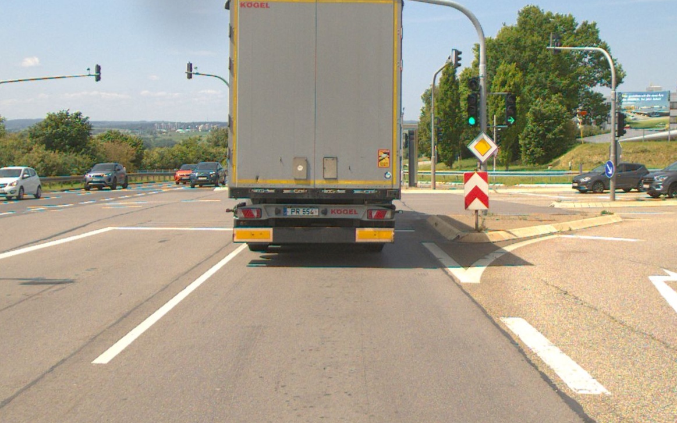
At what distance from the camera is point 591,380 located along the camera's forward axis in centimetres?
669

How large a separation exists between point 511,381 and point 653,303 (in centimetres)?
461

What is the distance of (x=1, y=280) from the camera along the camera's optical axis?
12177 millimetres

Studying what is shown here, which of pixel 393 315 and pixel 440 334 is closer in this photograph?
pixel 440 334

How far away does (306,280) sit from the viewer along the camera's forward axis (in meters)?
12.5

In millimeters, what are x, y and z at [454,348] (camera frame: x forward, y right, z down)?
(7892, 968, 1088)

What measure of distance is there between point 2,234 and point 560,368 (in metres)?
15.7

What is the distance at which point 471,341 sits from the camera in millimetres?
8211

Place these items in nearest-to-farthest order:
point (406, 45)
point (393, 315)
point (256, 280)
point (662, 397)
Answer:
point (662, 397) → point (393, 315) → point (256, 280) → point (406, 45)

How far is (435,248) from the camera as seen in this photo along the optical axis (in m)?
17.3

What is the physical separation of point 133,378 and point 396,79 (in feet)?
24.0

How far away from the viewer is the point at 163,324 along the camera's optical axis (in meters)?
8.91

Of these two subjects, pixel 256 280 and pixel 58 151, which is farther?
pixel 58 151

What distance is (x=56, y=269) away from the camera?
13389 mm

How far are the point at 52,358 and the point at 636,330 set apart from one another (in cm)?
521

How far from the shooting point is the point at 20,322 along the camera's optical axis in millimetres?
9038

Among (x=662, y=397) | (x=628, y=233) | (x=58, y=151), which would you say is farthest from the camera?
(x=58, y=151)

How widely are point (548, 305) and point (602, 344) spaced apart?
215 centimetres

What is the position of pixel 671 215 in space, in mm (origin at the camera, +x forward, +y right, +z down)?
(28218, 10043, 116)

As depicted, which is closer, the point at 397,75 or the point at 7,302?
the point at 7,302

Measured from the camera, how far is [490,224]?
21270 mm

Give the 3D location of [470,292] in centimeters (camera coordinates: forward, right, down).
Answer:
(1118, 156, 92)

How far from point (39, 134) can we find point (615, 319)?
6926cm
